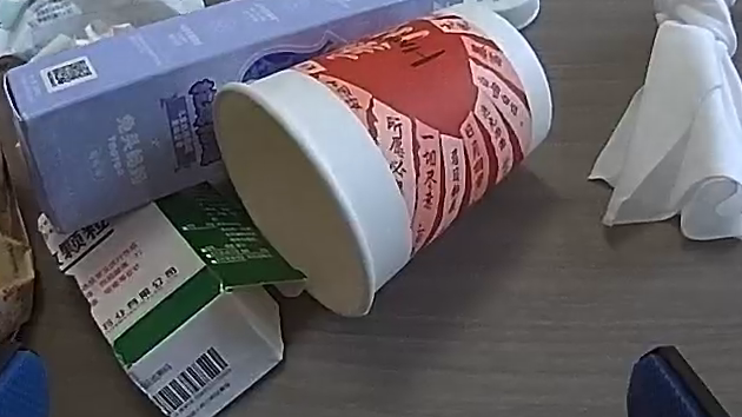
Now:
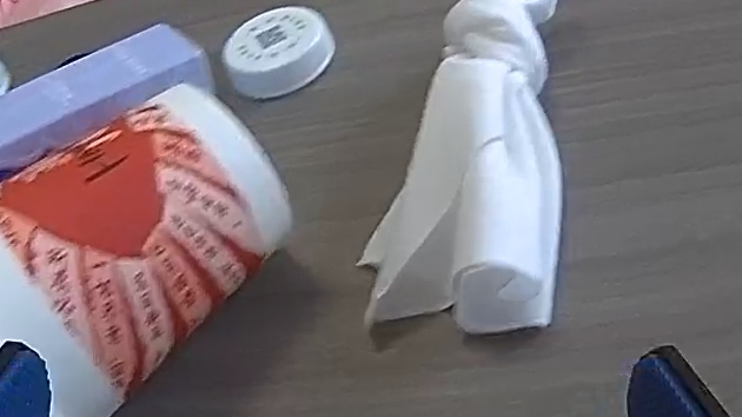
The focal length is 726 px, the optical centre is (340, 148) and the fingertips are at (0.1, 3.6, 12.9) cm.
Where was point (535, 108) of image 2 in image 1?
[734, 71]
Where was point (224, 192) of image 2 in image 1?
[518, 95]
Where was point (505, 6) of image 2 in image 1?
out of view
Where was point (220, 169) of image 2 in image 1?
[516, 75]
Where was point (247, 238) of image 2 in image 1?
[523, 139]
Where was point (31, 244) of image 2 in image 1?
[371, 110]
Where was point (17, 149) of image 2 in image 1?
[300, 38]
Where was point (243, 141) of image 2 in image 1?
[529, 56]
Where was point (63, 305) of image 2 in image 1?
[397, 167]
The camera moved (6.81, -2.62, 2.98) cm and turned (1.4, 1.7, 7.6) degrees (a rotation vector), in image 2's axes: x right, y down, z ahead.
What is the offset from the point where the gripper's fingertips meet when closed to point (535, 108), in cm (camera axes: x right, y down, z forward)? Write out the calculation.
Same point in image 1: (734, 71)
Lens distortion: too large to triangulate
Estimated depth ≈ 18.9 cm
Right of the camera = (x - centre x) * depth / focal length = (535 - 340) * 18.9 / 726 = 5.1 cm
Down from the camera = (y - centre y) * depth / focal length = (108 - 148) * 18.9 / 726 = -1.0 cm
Offset = (right, down, depth) - fingertips = (5.1, -1.0, 18.9) - (0.1, 3.6, 12.9) = (5.0, -4.6, 6.0) cm
Between the fingers? no
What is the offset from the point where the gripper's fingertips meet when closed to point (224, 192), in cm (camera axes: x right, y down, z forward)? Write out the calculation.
Same point in image 1: (518, 95)
Lens distortion: small
Corrected for the turn = (518, 95) rotated by (-1.4, -1.7, -7.6) degrees = (488, 92)
Shift in x = 488 - 224 = 264 px
Pixels from centre = 488 - 340 = 148 px
Depth = (focal length * move right - pixels from centre * move ahead) / shift = (726 * 6.81 - 148 * 2.98) / 264 = (4944.06 - 441.04) / 264 = 4503.02 / 264 = 17.1 cm
Right of the camera = (x - centre x) * depth / focal length = (224 - 340) * 17.1 / 726 = -2.7 cm
Down from the camera = (y - centre y) * depth / focal length = (192 - 148) * 17.1 / 726 = 1.0 cm
Offset = (right, down, depth) - fingertips = (-2.7, 1.0, 17.1) - (0.1, 3.6, 12.9) = (-2.8, -2.6, 4.2) cm
Between the fingers? no
